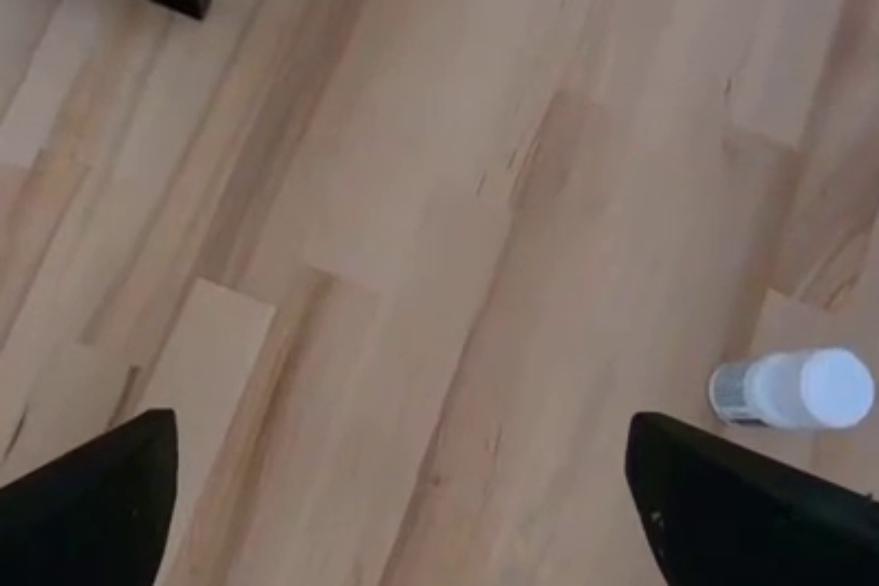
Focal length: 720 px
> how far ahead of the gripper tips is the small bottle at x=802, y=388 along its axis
Still 6.9 inches.
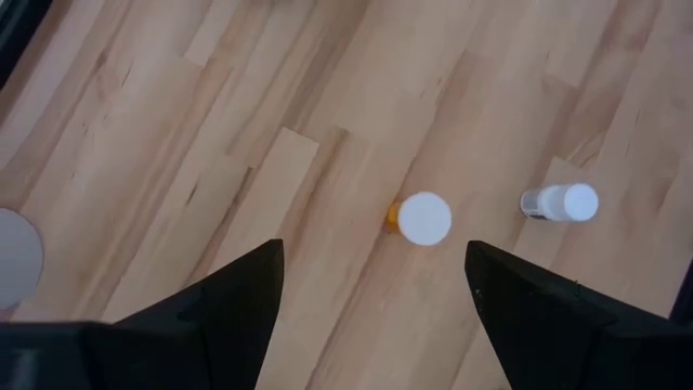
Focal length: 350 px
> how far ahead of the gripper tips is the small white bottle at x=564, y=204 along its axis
Still 7.7 inches.
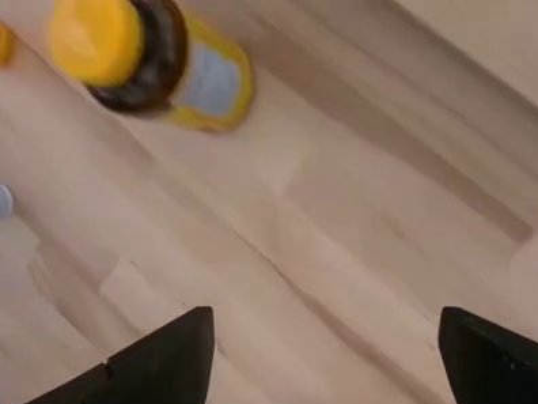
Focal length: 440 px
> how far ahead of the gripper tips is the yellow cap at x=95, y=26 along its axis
Still 5.3 inches.
